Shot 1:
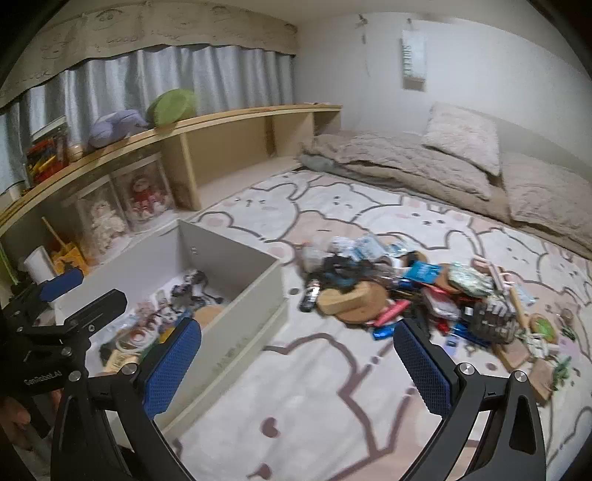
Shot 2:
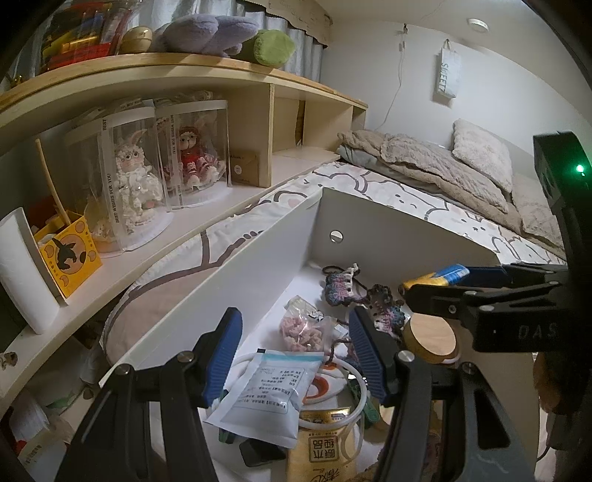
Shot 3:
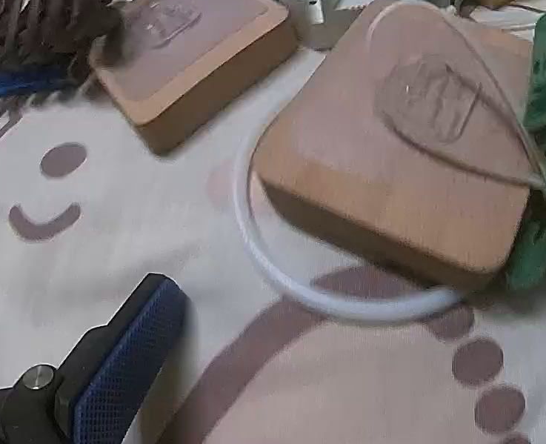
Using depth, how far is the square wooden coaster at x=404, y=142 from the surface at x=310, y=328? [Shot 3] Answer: About 4.8 centimeters.
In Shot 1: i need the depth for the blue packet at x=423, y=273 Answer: It's 39.6 centimeters away.
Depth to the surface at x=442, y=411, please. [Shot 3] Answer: 8.9 centimeters, roughly.
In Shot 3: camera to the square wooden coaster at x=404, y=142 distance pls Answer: The camera is 9.9 centimeters from the square wooden coaster at x=404, y=142.
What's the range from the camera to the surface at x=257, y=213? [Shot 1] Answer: Somewhere near 66.4 centimeters.
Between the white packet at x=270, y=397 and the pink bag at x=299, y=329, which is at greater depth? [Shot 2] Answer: The pink bag, by depth.
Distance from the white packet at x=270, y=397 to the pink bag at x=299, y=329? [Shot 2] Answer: Around 8.5 centimeters.
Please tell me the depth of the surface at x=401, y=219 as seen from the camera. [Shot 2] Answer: I'd say 26.3 centimeters.
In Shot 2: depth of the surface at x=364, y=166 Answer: I'd say 88.1 centimeters.
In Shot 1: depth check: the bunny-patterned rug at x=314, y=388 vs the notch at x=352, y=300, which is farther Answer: The notch is the more distant one.
